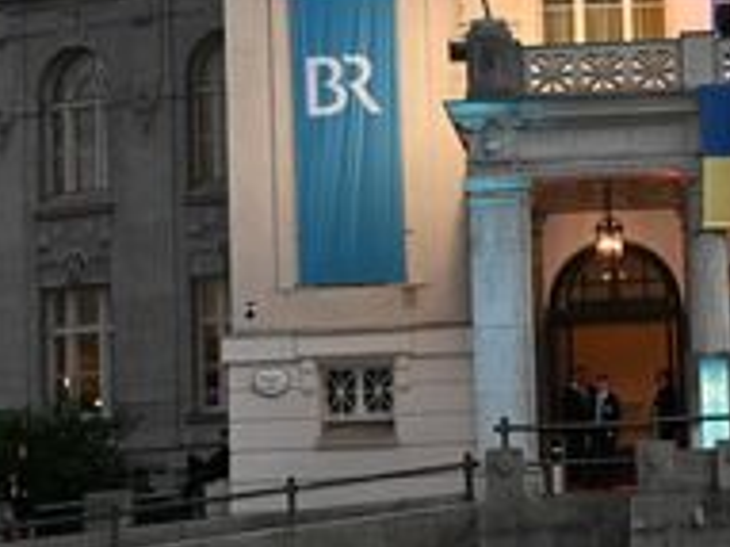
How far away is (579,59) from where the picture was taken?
92.0 ft

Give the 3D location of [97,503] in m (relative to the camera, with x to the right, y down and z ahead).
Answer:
(-3.69, 3.19, 30.77)

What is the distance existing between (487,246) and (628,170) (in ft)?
6.87

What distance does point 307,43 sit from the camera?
106 ft

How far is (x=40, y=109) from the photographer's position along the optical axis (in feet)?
141

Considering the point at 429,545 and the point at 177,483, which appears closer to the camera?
the point at 429,545

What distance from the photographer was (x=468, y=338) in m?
31.6

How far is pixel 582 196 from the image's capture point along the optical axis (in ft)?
104

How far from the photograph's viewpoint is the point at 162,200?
4105 cm

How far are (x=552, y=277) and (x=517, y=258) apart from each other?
4.71 metres

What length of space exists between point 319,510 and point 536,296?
489 centimetres

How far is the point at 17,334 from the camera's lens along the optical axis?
42.5 metres

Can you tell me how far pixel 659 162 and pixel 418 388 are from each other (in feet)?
19.1

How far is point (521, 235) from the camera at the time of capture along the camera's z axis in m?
28.1

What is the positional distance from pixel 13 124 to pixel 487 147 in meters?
17.3

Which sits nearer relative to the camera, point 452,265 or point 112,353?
point 452,265

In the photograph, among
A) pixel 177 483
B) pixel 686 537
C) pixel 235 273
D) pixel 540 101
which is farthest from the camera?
pixel 177 483

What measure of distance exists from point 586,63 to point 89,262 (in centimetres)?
1618

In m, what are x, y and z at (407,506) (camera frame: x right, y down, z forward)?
(0.52, 2.82, 26.46)

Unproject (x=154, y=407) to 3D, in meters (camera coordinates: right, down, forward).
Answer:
(-3.83, 2.46, 40.66)

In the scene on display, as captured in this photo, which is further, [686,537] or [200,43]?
[200,43]

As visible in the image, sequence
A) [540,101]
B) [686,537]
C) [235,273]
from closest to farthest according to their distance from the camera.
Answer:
[686,537] → [540,101] → [235,273]

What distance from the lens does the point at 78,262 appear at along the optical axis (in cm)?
4195
